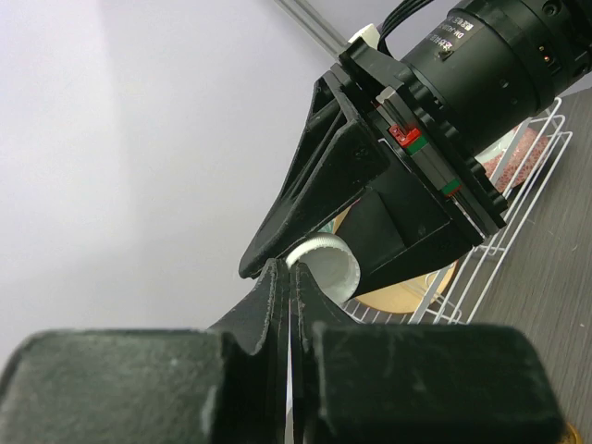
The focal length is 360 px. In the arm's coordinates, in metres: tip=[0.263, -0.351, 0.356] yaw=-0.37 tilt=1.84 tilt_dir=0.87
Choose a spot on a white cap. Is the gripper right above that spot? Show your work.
White cap: pixel (331, 263)
Spot straight below the gripper: (288, 268)
Offset right in the picture ≈ 0.012 m
Offset up in the picture ≈ 0.002 m
Picture right, in the arm's axes = (cos(yaw), sin(yaw)) = (cos(-0.37), sin(-0.37)) = (0.932, -0.362)
Picture up, in the arm's axes = (-sin(yaw), cos(yaw)) = (0.362, 0.932)
Move = offset right · picture right + offset up · picture up = 0.012 · (0.932, -0.362) + 0.002 · (0.362, 0.932) = (0.012, -0.002) m
New position = tip + move = (0.263, -0.351) + (0.012, -0.002) = (0.275, -0.353) m
Length of the move = √(0.012² + (-0.002)²) = 0.012 m
Lined up (within 0.02 m)? 0.012 < 0.02, so yes
